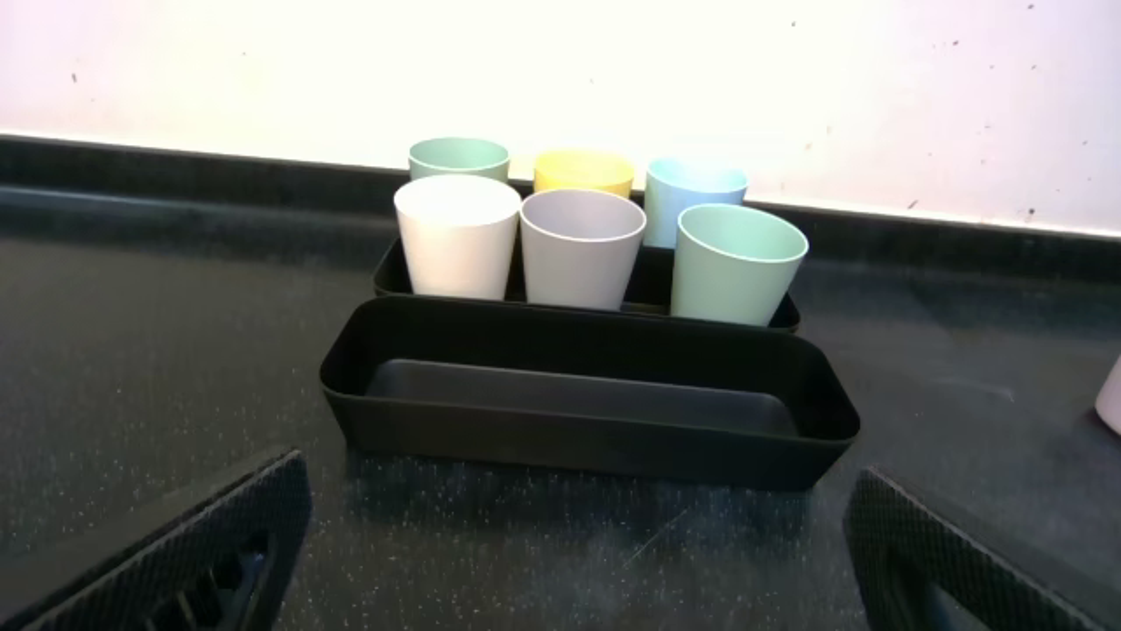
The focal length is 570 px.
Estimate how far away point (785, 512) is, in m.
0.272
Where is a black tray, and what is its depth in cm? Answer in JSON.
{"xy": [473, 379], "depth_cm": 33.9}
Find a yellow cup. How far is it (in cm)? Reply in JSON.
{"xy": [578, 160], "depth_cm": 43.3}
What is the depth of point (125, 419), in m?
0.292
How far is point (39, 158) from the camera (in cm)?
48.8
